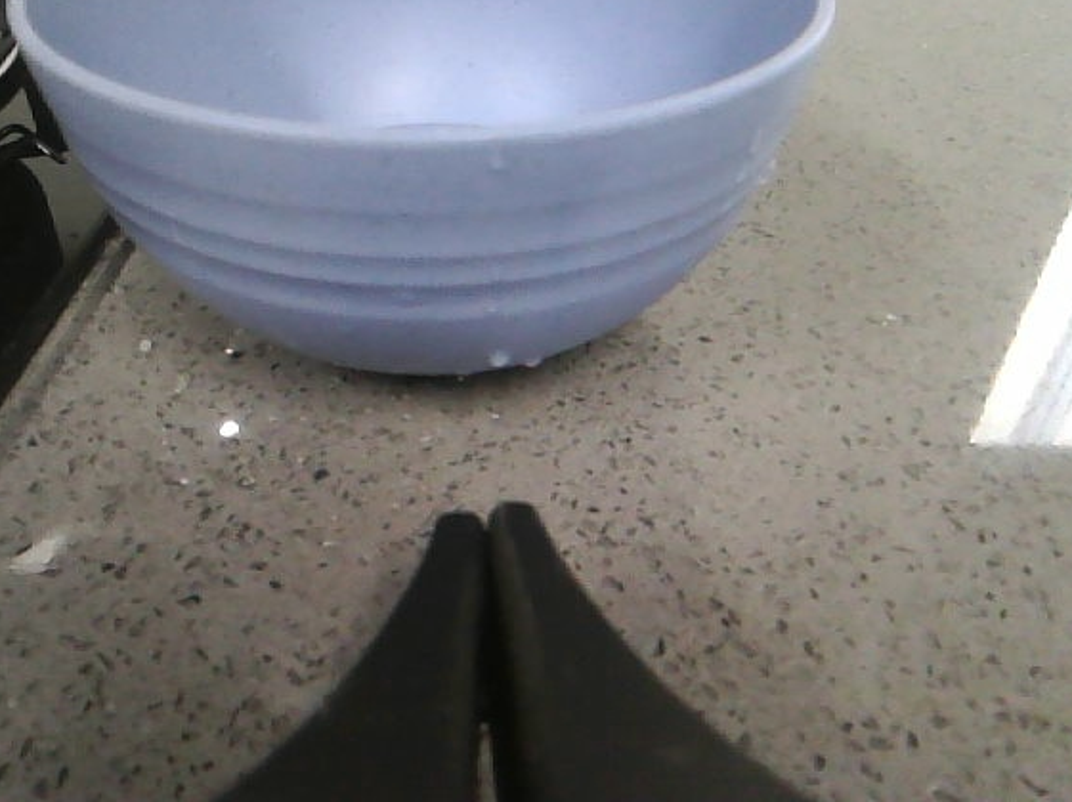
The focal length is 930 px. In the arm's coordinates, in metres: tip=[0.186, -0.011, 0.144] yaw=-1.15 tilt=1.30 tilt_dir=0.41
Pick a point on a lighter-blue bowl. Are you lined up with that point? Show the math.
Lighter-blue bowl: at (274, 48)
Spot straight below the gripper: (497, 725)
Gap right in the image ≈ -0.053 m
Gap up in the image ≈ 0.164 m
Image right, in the arm's axes = (cos(yaw), sin(yaw)) = (cos(-1.15), sin(-1.15)) = (0.408, -0.913)
Image up, in the arm's axes = (-sin(yaw), cos(yaw)) = (0.913, 0.408)
Move = gap right * image right + gap up * image up = -0.053 * (0.408, -0.913) + 0.164 * (0.913, 0.408) = (0.128, 0.115) m
Goal = tip + move = (0.186, -0.011) + (0.128, 0.115) = (0.314, 0.104) m
Length of the move = sqrt(0.128^2 + 0.115^2) = 0.172 m
Lined up (within 0.02 m)? 0.172 >= 0.02, so no
